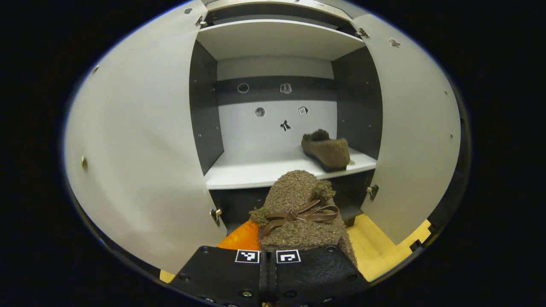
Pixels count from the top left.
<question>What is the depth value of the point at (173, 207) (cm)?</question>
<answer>14.0 cm</answer>
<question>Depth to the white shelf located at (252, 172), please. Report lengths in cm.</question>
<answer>32.6 cm</answer>
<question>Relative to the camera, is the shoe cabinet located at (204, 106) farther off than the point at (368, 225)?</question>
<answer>Nope</answer>
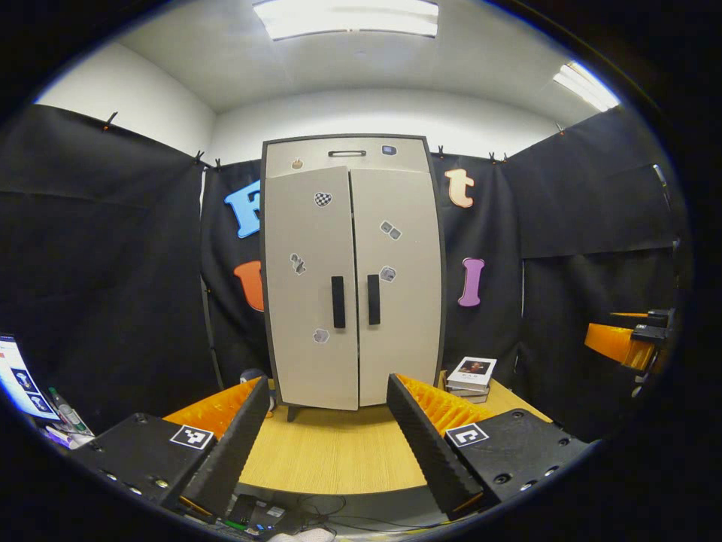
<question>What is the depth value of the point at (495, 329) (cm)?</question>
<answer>116.5 cm</answer>
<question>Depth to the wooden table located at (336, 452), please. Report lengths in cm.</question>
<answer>49.7 cm</answer>
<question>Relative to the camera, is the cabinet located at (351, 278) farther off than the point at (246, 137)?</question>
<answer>Nope</answer>
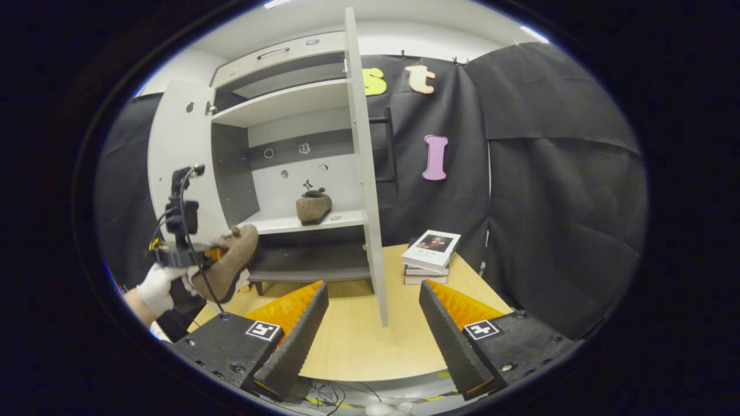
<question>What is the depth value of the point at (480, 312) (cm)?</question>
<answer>7.9 cm</answer>
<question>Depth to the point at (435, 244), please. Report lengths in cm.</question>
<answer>70.1 cm</answer>
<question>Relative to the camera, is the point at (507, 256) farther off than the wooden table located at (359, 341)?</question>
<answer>Yep</answer>
